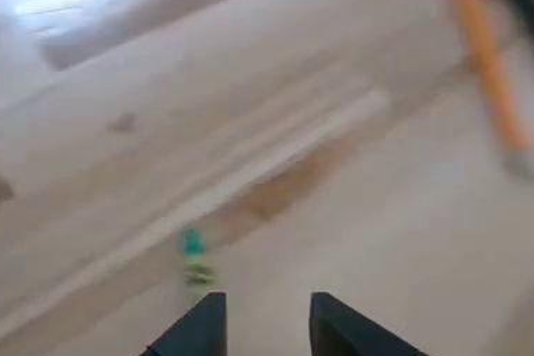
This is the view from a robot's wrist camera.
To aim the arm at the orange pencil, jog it 11.1 centimeters right and 6.1 centimeters up.
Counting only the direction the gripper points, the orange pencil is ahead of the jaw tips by 13.6 centimeters.
